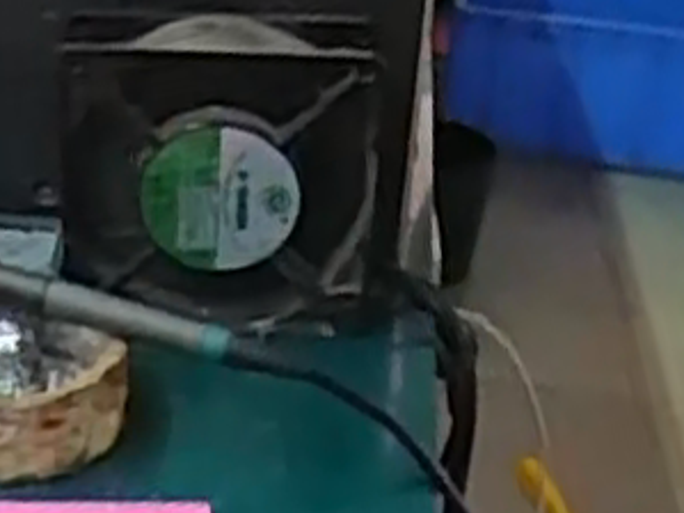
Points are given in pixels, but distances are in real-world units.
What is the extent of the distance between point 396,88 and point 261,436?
0.464 ft

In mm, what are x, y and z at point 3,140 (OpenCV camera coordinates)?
(-141, -48, 636)

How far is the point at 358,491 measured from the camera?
1.798 feet

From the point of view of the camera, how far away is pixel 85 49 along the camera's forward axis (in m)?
0.563

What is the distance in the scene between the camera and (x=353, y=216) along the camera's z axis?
2.005ft

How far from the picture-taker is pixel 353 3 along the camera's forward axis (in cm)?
60.6

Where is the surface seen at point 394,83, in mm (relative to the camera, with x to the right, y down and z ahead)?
(20, -65, 591)

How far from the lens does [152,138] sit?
0.575 meters

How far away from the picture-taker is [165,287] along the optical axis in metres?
0.607

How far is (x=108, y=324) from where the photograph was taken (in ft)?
1.756

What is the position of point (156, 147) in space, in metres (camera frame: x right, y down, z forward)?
(-0.070, -0.041, 0.578)

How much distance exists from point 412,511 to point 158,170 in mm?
158

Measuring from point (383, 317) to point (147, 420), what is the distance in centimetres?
12.3

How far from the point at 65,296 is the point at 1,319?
26mm

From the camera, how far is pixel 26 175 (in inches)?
25.98

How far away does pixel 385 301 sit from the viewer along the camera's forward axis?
0.640 meters

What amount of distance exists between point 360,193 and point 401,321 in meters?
0.065
